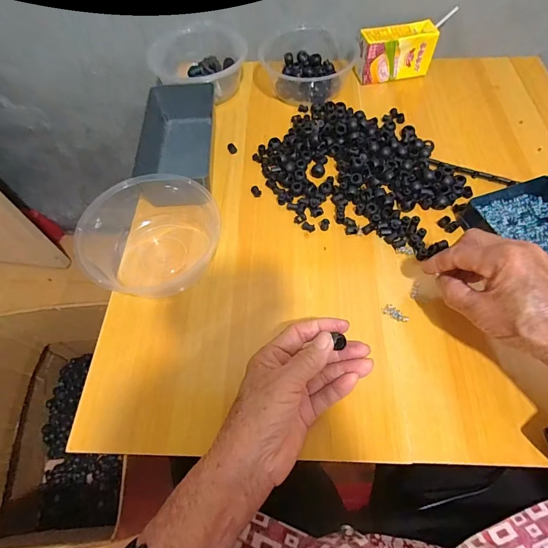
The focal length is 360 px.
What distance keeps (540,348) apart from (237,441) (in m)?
0.227

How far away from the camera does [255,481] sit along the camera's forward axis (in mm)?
246

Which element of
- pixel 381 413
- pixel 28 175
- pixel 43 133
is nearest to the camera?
pixel 381 413

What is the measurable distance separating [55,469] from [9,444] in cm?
13.2

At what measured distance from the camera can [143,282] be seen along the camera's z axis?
396 mm

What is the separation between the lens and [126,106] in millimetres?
689

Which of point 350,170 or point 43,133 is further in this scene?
point 43,133

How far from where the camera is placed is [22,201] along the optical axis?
977 millimetres

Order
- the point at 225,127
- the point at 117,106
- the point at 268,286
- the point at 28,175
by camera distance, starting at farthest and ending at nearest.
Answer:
the point at 28,175 > the point at 117,106 > the point at 225,127 > the point at 268,286

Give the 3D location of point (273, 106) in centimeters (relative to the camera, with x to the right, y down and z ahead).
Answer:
(-0.1, -25.3, 54.2)

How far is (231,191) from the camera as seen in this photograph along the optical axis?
0.467 m

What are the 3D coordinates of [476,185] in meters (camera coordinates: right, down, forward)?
(0.253, -0.111, 0.449)

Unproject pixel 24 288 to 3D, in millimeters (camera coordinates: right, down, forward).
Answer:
(-699, 40, 1003)

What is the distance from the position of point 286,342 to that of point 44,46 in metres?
0.688

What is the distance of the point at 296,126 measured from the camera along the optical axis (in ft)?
1.679

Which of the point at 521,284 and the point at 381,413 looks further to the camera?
the point at 381,413

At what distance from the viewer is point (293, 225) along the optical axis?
0.428 meters

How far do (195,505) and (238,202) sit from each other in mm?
328

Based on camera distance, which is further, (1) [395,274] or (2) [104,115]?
(2) [104,115]

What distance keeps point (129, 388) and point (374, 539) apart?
9.80 inches

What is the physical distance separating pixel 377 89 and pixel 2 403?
2.731ft

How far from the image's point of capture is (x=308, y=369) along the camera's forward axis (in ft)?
0.916

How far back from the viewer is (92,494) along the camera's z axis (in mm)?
720
